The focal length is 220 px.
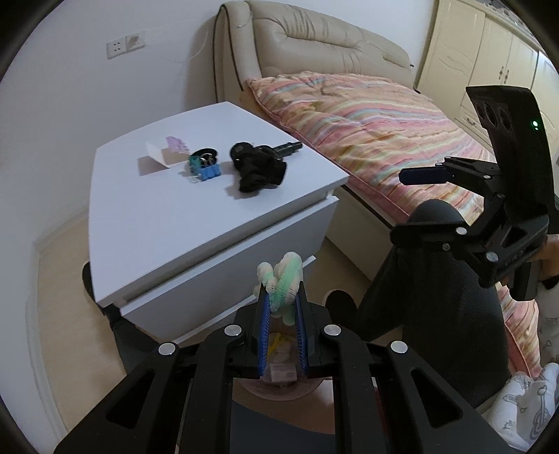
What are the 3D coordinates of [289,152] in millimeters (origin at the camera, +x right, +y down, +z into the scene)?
(10, -123, 298)

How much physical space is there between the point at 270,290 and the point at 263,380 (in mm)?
511

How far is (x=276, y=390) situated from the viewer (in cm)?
43.4

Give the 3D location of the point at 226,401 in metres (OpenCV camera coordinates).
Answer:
(-0.016, 0.049, 0.049)

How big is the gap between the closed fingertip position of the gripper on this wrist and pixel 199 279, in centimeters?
14.2

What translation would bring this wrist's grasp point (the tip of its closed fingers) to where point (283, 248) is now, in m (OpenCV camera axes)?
(0.003, -0.016, 0.195)

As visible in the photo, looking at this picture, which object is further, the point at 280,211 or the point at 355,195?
the point at 355,195

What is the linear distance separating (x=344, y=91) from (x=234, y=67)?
1.420 ft

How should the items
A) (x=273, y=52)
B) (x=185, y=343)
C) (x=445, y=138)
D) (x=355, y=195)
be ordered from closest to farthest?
(x=185, y=343) → (x=355, y=195) → (x=273, y=52) → (x=445, y=138)

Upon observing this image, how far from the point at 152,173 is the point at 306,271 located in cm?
37.6

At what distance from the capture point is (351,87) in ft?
2.164

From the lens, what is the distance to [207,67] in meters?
0.718

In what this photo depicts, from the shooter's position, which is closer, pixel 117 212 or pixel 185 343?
pixel 117 212

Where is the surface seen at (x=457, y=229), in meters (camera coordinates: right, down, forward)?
(0.102, -0.004, 0.095)

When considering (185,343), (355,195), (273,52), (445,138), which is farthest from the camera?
(445,138)

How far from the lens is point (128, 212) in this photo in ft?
0.693

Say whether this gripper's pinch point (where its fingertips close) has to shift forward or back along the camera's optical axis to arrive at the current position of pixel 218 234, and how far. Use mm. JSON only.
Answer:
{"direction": "forward", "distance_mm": 75}

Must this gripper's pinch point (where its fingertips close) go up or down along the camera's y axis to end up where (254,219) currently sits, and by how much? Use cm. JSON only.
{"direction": "up", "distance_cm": 5.3}

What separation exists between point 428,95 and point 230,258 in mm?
2702

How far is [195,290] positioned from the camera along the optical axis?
0.807 feet

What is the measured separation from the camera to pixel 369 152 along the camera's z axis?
0.478m

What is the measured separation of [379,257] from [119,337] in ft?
2.359

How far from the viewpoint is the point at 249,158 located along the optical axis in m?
0.241

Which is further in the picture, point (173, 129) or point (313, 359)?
point (173, 129)

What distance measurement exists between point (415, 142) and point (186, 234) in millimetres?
746

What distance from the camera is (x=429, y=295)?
0.236 metres

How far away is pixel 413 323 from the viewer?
26.1 centimetres
